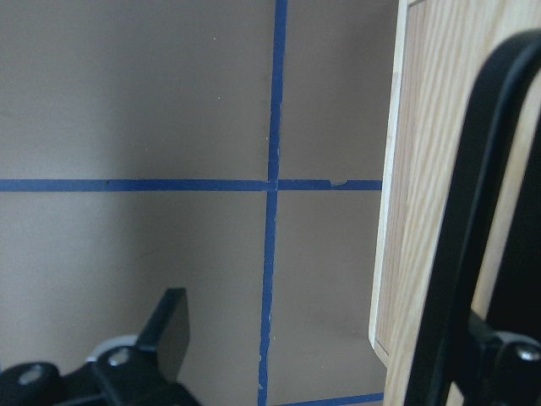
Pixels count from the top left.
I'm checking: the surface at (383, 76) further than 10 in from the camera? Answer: Yes
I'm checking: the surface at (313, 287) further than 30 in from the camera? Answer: No
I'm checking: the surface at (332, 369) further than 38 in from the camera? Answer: No
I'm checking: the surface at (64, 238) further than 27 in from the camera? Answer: No
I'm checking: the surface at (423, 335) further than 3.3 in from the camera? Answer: Yes
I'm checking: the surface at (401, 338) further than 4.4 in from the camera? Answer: Yes
